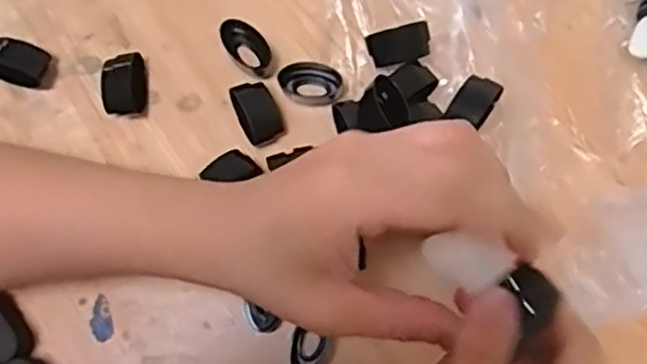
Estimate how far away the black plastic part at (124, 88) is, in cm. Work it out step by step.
Edge pixels: (124, 53), (124, 115)
Actual span ≈ 3.4 cm
Apparent span = 115 - 53 = 62 px
Focal length ≈ 680 px
Depth = focal length × actual span / apparent span = 680 × 3.4 / 62 = 37.3 cm
